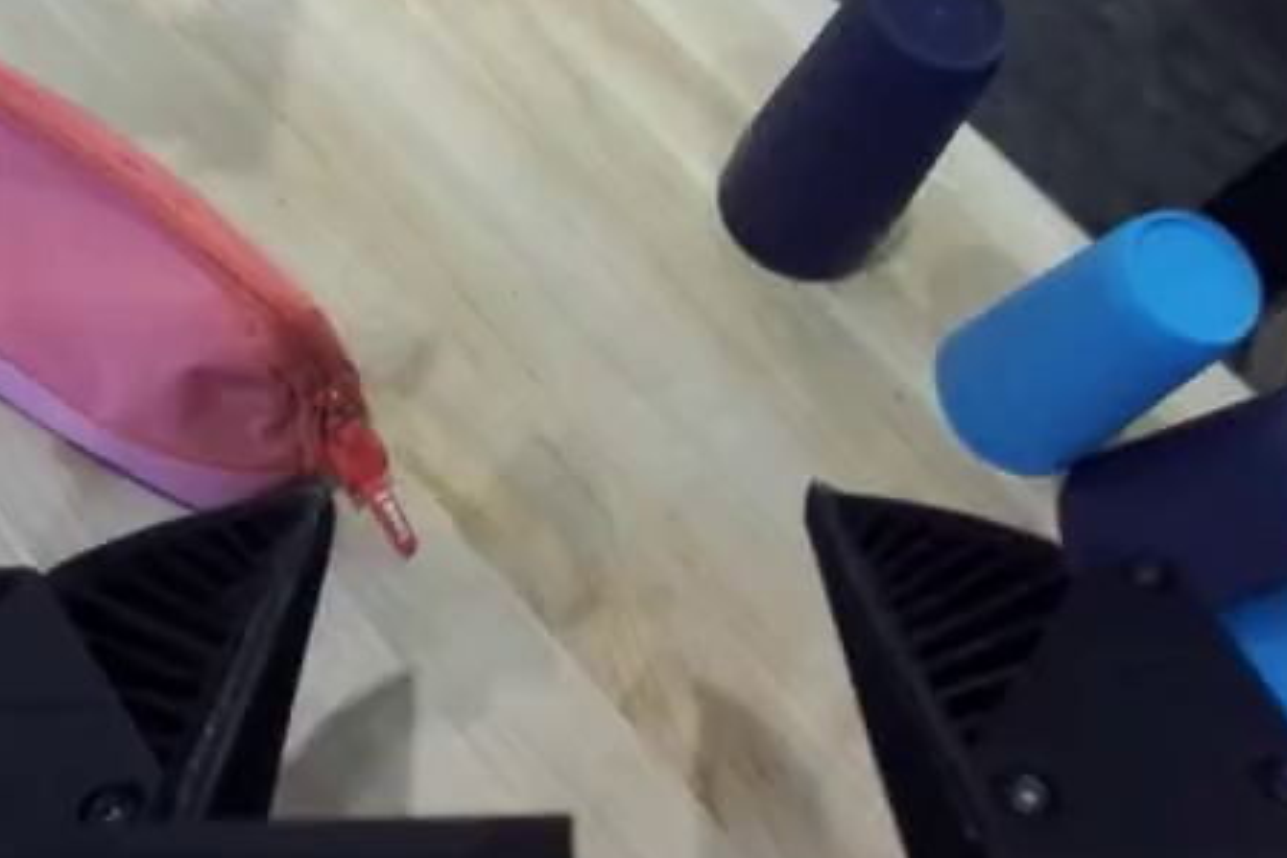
[request] Find the real distance, not the image one, between the blue cylinder located at x=1072, y=355 and the dark cylinder located at x=853, y=125. Report lengths in cm.
[reply] around 11.4cm
[request] How broad is the blue cylinder located at x=1072, y=355 (cm)?
[reply] around 6.1cm
